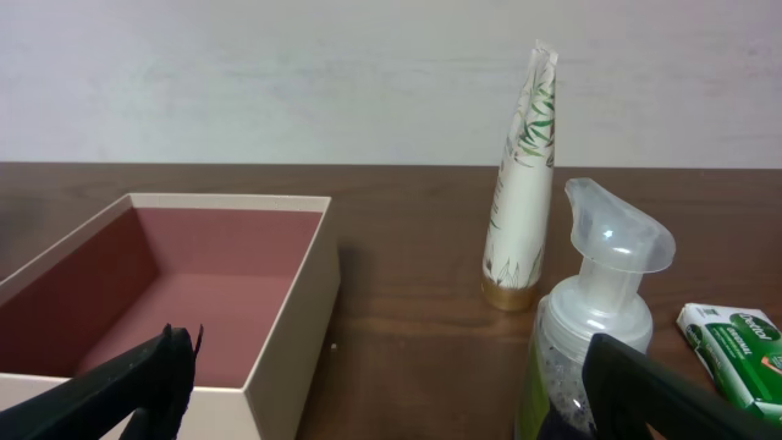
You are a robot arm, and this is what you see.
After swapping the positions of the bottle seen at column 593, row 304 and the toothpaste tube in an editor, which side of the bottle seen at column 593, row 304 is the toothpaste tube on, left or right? left
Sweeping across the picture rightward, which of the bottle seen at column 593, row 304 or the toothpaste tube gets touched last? the toothpaste tube
